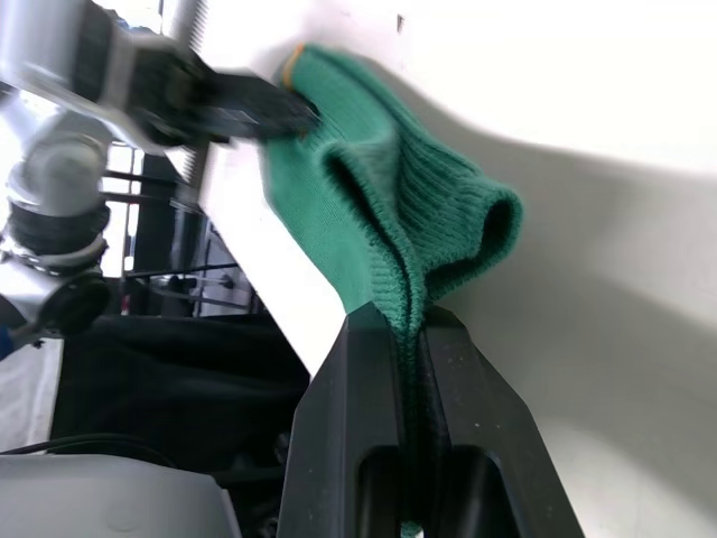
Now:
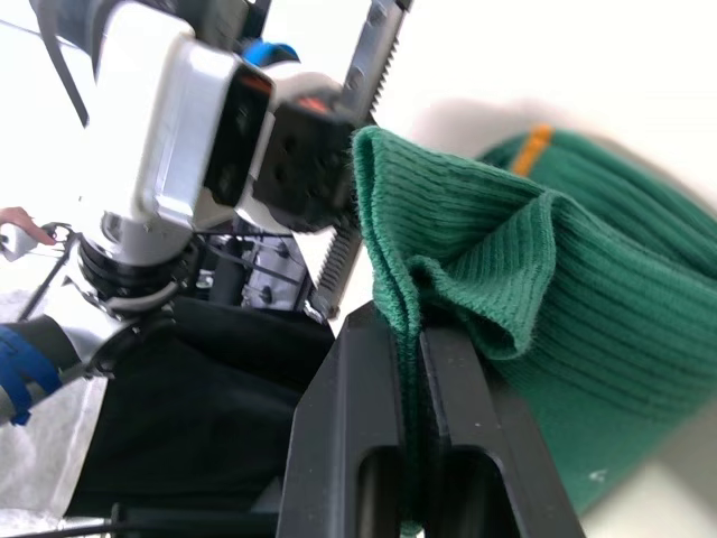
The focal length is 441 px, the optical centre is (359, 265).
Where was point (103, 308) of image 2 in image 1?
[39, 268]
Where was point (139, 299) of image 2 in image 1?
[69, 255]
